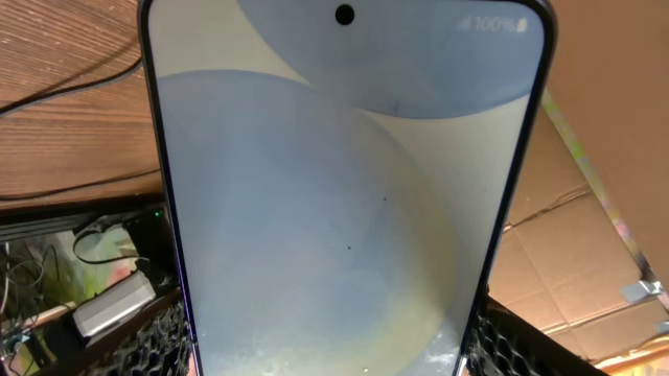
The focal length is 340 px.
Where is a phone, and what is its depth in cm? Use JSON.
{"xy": [345, 109], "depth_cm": 6.2}
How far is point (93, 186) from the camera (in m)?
0.435
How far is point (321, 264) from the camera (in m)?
0.076
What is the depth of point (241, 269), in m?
0.078
